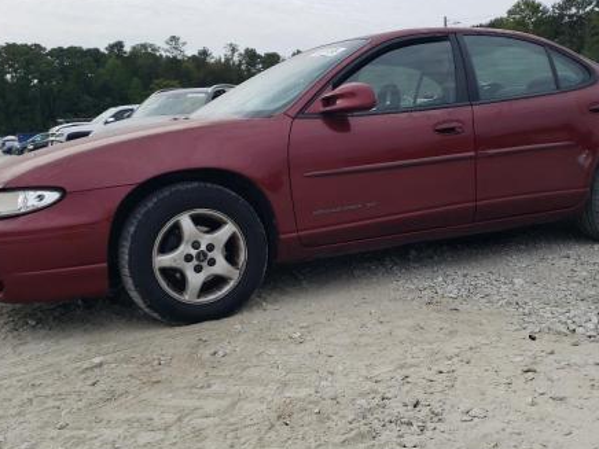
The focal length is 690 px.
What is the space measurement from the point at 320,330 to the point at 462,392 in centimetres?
96

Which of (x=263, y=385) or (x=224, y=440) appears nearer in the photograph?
(x=224, y=440)

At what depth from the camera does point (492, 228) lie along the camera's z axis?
173 inches

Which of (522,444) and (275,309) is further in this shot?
(275,309)

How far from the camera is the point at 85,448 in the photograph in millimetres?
2391

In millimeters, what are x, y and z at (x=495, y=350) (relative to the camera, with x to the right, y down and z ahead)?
(850, 549, 2954)

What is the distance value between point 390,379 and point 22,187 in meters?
2.01

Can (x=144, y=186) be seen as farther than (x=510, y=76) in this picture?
No

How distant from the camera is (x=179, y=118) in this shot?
4.34 meters

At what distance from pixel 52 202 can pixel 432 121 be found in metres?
2.16

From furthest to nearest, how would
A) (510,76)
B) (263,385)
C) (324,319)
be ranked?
(510,76) → (324,319) → (263,385)

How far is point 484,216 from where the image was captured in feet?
14.2

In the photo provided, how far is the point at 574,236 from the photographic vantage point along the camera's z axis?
4972 millimetres

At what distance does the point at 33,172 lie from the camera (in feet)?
11.4

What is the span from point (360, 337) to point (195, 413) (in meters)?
0.96

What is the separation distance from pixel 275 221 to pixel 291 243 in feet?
0.52

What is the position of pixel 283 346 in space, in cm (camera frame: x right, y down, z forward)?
(-7, 57, 319)

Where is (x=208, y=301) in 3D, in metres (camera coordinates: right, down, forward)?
(-0.47, 0.40, 3.58)

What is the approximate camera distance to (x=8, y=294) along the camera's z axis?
11.3ft

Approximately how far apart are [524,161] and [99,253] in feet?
8.64

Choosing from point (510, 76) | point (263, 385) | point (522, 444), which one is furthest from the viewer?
point (510, 76)

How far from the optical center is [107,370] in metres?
3.06

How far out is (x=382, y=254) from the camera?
479 centimetres
